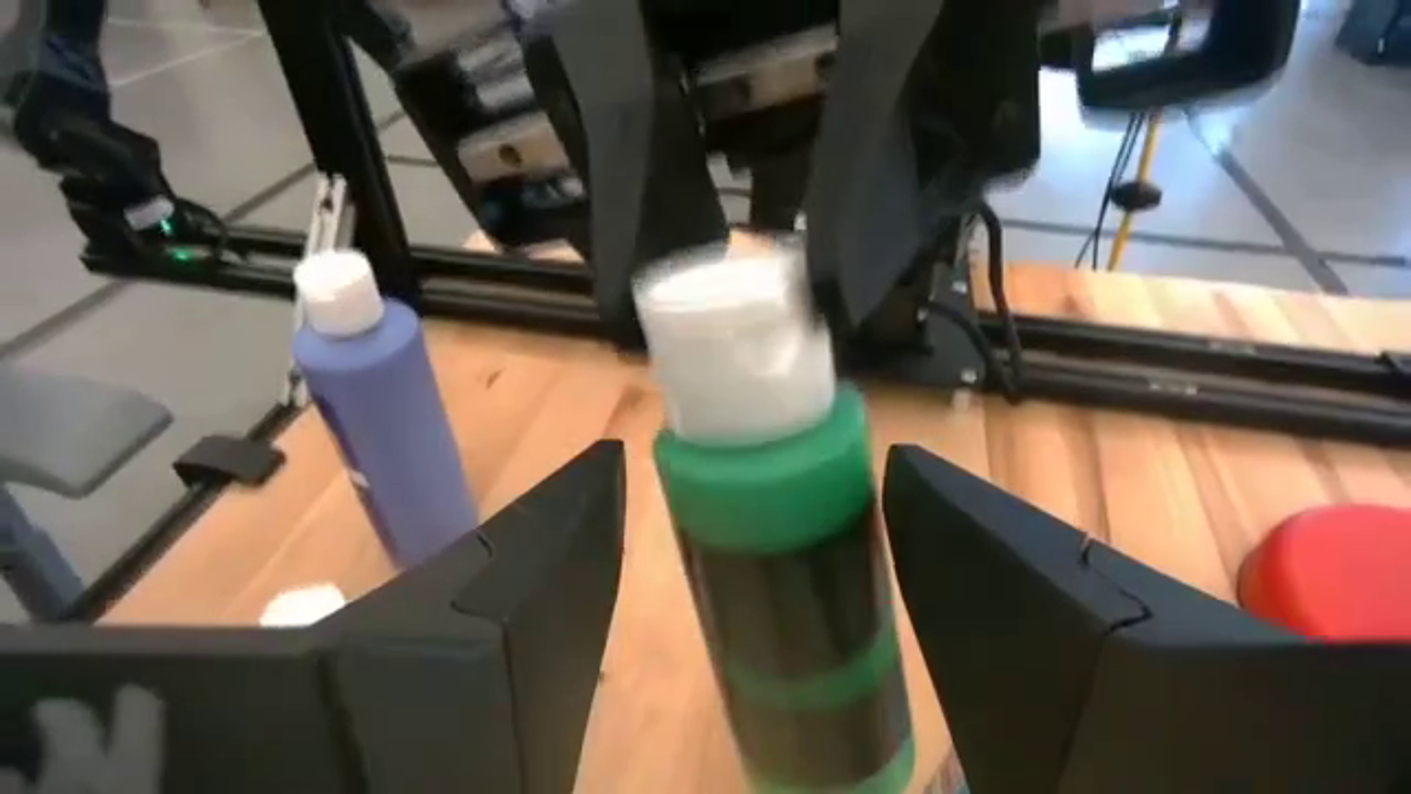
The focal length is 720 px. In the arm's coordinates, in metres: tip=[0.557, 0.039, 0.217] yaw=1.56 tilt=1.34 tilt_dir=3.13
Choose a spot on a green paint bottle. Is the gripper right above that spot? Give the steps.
Green paint bottle: at (761, 442)
Going straight down, the gripper lands at: (769, 521)
Error right in the picture: about -0.002 m
Error up in the picture: about 0.001 m
Picture right, in the arm's axes = (cos(yaw), sin(yaw)) = (cos(1.56), sin(1.56)) = (0.011, 1.000)
Picture up, in the arm's axes = (-sin(yaw), cos(yaw)) = (-1.000, 0.011)
Move = error right * picture right + error up * picture up = -0.002 * (0.011, 1.000) + 0.001 * (-1.000, 0.011) = (-0.001, -0.002) m
Goal = tip + move = (0.557, 0.039) + (-0.001, -0.002) = (0.556, 0.037) m
Length of the move = sqrt((-0.001)^2 + (-0.002)^2) = 0.002 m
Lined up (within 0.02 m)? 0.002 < 0.02, so yes
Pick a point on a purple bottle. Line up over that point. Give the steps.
Purple bottle: at (360, 345)
Going straight down, the gripper lands at: (769, 521)
Error right in the picture: about -0.145 m
Error up in the picture: about 0.163 m
Picture right, in the arm's axes = (cos(yaw), sin(yaw)) = (cos(1.56), sin(1.56)) = (0.011, 1.000)
Picture up, in the arm's axes = (-sin(yaw), cos(yaw)) = (-1.000, 0.011)
Move = error right * picture right + error up * picture up = -0.145 * (0.011, 1.000) + 0.163 * (-1.000, 0.011) = (-0.165, -0.143) m
Goal = tip + move = (0.557, 0.039) + (-0.165, -0.143) = (0.392, -0.104) m
Length of the move = sqrt((-0.165)^2 + (-0.143)^2) = 0.218 m
Lined up before moving (within 0.02 m)? 0.218 >= 0.02, so no
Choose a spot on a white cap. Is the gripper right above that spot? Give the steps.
White cap: at (336, 285)
Going straight down, the gripper lands at: (769, 521)
Error right in the picture: about -0.149 m
Error up in the picture: about 0.166 m
Picture right, in the arm's axes = (cos(yaw), sin(yaw)) = (cos(1.56), sin(1.56)) = (0.011, 1.000)
Picture up, in the arm's axes = (-sin(yaw), cos(yaw)) = (-1.000, 0.011)
Move = error right * picture right + error up * picture up = -0.149 * (0.011, 1.000) + 0.166 * (-1.000, 0.011) = (-0.168, -0.147) m
Goal = tip + move = (0.557, 0.039) + (-0.168, -0.147) = (0.389, -0.108) m
Length of the move = sqrt((-0.168)^2 + (-0.147)^2) = 0.223 m
Lined up (within 0.02 m)? 0.223 >= 0.02, so no
